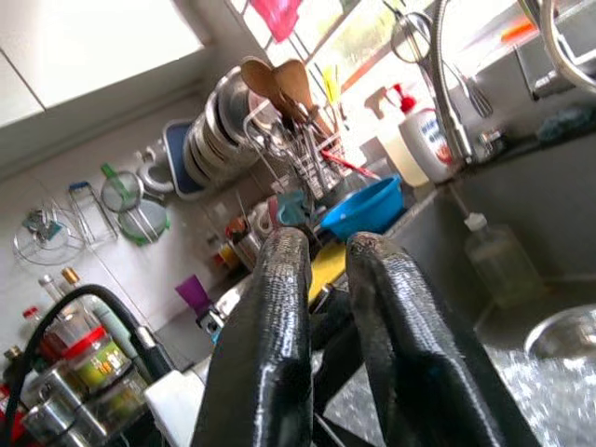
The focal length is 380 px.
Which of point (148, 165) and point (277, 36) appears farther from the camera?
point (148, 165)

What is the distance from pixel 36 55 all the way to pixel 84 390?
2.473 feet

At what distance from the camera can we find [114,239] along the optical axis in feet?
3.406

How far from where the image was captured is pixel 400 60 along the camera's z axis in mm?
674

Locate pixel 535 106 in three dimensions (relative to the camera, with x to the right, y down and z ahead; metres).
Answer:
(0.344, -0.160, 0.525)

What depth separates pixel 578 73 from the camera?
422mm

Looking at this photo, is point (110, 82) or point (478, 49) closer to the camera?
point (478, 49)

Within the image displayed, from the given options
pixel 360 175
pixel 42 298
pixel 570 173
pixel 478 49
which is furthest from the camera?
pixel 42 298

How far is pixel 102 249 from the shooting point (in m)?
1.019

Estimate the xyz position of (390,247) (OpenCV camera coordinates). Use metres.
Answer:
(0.021, 0.007, 0.083)

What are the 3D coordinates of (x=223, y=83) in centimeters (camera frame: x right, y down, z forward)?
(-16.4, -29.5, 80.5)

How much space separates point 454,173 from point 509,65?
0.602ft

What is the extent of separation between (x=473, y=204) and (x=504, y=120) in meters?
0.145

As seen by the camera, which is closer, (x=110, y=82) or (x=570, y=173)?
(x=570, y=173)

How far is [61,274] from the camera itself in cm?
94.6

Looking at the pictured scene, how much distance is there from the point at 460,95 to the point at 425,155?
0.111m

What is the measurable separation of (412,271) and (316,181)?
691 mm

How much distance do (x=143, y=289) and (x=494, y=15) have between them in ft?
3.407

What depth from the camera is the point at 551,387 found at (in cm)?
15.8

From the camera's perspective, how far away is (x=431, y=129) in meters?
0.630

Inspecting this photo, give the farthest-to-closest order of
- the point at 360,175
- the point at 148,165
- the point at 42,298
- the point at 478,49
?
the point at 148,165 → the point at 42,298 → the point at 360,175 → the point at 478,49

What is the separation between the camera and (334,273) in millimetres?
556

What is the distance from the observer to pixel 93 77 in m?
0.843
